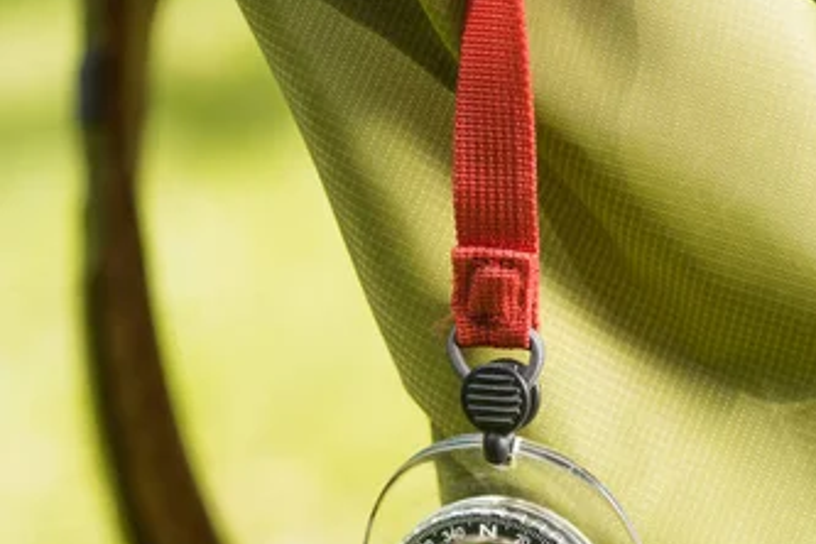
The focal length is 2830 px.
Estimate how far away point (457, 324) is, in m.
0.523
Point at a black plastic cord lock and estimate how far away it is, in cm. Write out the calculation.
Location: (498, 398)
Endpoints: (498, 358), (503, 464)
Apparent span = sqrt((503 - 498)^2 + (464 - 358)^2) = 106 px
Actual span ≈ 1.9 cm
Depth = focal length * actual span / apparent span = 2830 * 1.9 / 106 = 50.7 cm
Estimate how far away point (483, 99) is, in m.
0.512
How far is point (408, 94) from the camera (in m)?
0.535
